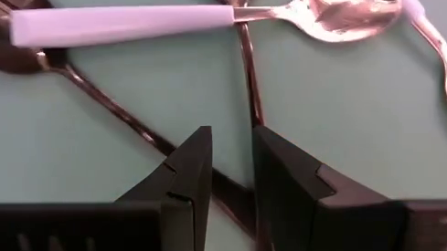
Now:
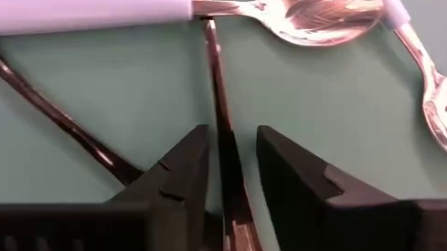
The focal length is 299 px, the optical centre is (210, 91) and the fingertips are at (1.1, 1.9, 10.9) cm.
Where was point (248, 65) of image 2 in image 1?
[284, 61]
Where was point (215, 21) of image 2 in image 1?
[248, 25]
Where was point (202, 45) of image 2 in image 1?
[238, 47]
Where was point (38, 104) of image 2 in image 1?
[112, 109]
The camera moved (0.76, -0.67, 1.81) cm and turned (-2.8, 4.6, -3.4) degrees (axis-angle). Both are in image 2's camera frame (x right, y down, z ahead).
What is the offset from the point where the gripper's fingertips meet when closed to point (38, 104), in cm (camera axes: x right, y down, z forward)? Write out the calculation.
Same point in image 1: (112, 109)
Lens distortion: small
Without the rotation = (112, 109) rotated by (2.8, -4.6, 3.4) degrees = (84, 88)
Shift in x = 84 - 38 = 46 px
Pixels from centre = 84 - 210 = -126 px
Depth = (focal length * move right - pixels from centre * move ahead) / shift = (299 * 0.76 - (-126) * 1.81) / 46 = (227.24 - (-228.06)) / 46 = 455.3 / 46 = 9.9 cm
Right of the camera = (x - centre x) * depth / focal length = (38 - 210) * 9.9 / 299 = -5.7 cm
Down from the camera = (y - centre y) * depth / focal length = (104 - 91) * 9.9 / 299 = 0.4 cm
Offset = (right, down, depth) - fingertips = (-5.7, 0.4, 9.9) - (1.1, 1.9, 10.9) = (-6.8, -1.5, -1.0) cm
If I closed now, would that point be between the fingertips? no
